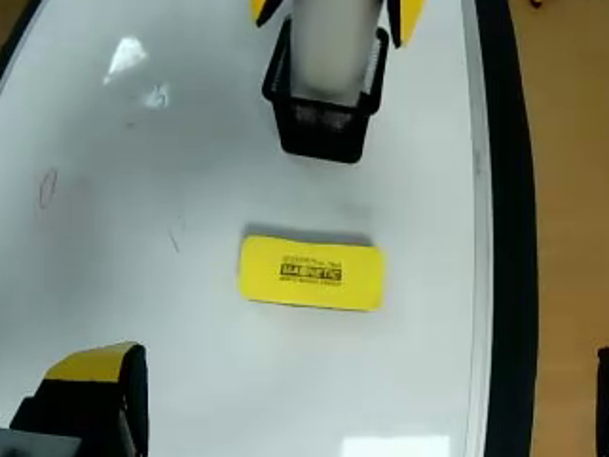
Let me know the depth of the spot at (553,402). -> Somewhere near 98.5 cm.
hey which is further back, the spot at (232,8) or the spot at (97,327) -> That would be the spot at (232,8).
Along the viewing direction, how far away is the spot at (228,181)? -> Around 34.6 cm.
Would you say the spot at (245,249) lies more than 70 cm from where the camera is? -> no
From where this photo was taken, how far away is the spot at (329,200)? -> Looks like 33.8 cm.
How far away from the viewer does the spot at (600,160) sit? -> Maybe 114.7 cm.
